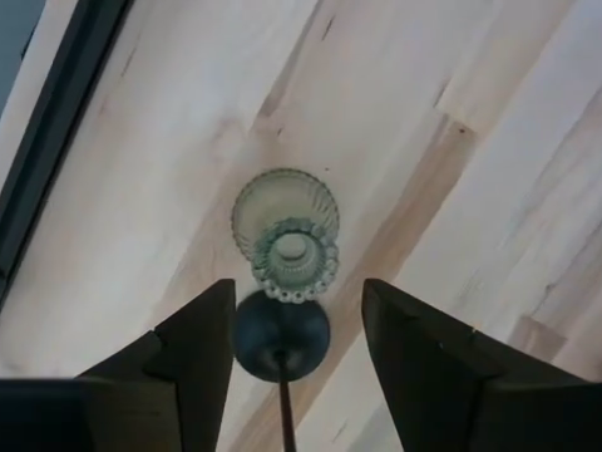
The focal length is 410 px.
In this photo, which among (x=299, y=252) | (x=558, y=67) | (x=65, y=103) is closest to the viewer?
(x=299, y=252)

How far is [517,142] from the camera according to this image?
0.889ft

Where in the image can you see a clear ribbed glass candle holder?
(286, 232)

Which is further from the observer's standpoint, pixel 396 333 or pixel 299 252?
pixel 299 252

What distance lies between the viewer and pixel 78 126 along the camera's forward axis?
240 mm

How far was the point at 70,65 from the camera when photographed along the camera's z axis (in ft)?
0.740

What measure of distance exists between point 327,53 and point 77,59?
0.148m

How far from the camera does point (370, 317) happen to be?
10.1 centimetres

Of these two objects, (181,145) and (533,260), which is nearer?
(181,145)

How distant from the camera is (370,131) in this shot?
26.0 centimetres

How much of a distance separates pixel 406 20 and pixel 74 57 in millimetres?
197

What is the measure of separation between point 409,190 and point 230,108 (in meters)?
0.126

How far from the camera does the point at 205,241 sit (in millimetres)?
264

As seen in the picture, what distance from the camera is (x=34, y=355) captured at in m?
0.269

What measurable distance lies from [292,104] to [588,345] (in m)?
0.272

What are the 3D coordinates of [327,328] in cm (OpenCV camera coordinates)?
(1.8, 7.0, 28.0)

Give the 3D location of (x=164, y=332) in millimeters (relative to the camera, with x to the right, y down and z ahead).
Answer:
(-25, 19, 72)

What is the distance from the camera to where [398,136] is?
0.262 m
